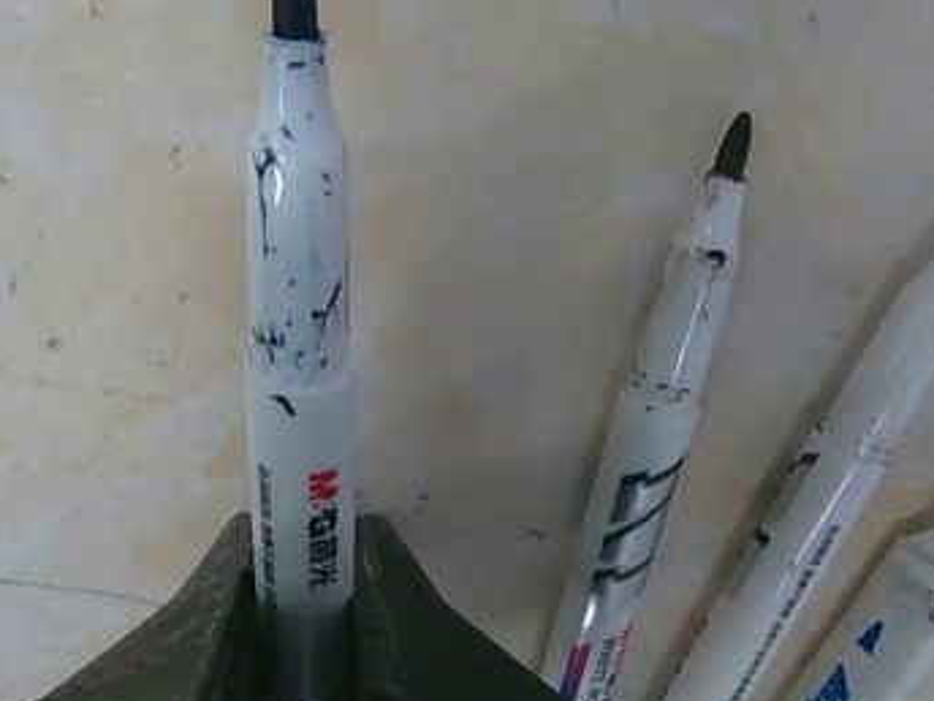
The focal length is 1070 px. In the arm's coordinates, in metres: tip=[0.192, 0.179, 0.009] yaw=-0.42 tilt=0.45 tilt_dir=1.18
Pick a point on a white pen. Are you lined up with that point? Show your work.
White pen: pixel (834, 476)
Where the gripper would land: (315, 523)
Offset right in the image ≈ 0.066 m
Offset up in the image ≈ 0.013 m
Image right, in the arm's axes = (cos(yaw), sin(yaw)) = (cos(-0.42), sin(-0.42)) = (0.913, -0.408)
Image up, in the arm's axes = (-sin(yaw), cos(yaw)) = (0.408, 0.913)
Move = offset right · image right + offset up · image up = 0.066 · (0.913, -0.408) + 0.013 · (0.408, 0.913) = (0.066, -0.015) m
Goal = tip + move = (0.192, 0.179) + (0.066, -0.015) = (0.258, 0.164) m
Length of the move = √(0.066² + (-0.015)²) = 0.068 m
Lined up (within 0.02 m)? 0.068 ≥ 0.02, so no
